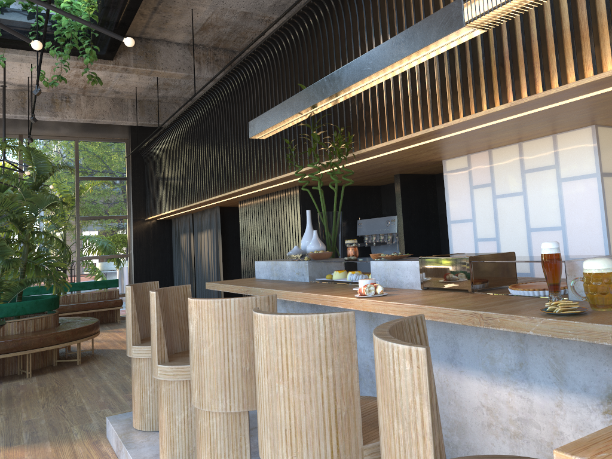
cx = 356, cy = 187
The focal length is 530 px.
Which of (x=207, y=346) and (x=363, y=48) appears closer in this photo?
(x=207, y=346)

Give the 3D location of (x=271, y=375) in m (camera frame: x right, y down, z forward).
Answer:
(-0.27, 0.60, 1.69)

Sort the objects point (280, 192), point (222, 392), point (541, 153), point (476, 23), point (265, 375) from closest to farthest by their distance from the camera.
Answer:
1. point (265, 375)
2. point (222, 392)
3. point (476, 23)
4. point (541, 153)
5. point (280, 192)

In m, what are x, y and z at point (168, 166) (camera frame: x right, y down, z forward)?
(-3.45, -0.38, 9.73)

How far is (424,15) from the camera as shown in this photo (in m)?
3.68

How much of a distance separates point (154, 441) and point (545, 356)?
256 cm

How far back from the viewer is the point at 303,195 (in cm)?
645

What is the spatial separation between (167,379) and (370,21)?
3.01 m

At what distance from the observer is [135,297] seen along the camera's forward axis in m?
3.87

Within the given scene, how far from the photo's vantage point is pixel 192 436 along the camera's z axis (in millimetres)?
2892

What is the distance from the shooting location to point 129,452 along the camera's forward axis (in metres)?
3.21

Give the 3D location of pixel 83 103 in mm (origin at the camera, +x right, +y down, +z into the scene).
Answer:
(-5274, -1612, 10260)

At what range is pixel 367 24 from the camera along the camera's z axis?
4297mm

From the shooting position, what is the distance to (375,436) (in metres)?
1.68

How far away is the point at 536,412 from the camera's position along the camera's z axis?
7.16 ft

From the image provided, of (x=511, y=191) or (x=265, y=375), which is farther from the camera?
(x=511, y=191)

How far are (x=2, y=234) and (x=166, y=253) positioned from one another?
4.11 m

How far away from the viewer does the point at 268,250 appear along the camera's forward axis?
23.6 ft

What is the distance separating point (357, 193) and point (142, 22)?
374cm

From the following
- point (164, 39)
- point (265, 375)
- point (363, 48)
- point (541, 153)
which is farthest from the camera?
point (164, 39)

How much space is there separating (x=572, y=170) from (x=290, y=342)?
292 centimetres

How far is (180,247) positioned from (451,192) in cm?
734

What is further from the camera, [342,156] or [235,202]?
[235,202]
